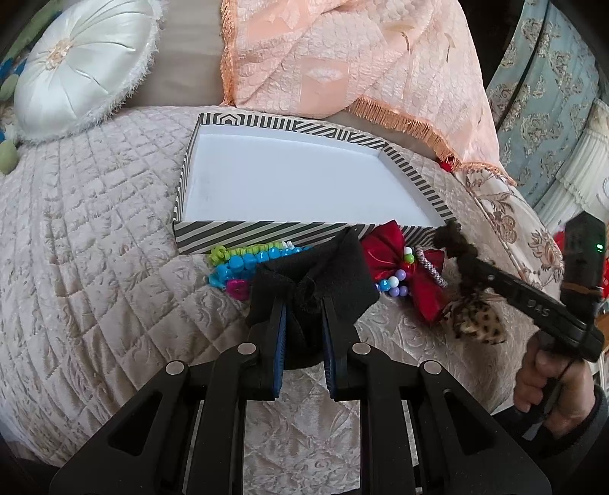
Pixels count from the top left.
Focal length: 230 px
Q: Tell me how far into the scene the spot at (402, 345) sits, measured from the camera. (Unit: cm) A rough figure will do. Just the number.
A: 17
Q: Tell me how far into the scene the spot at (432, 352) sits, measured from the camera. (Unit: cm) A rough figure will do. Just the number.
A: 17
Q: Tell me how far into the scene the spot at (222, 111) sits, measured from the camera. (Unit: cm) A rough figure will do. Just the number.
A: 38
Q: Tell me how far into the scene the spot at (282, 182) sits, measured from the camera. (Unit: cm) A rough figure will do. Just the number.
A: 26
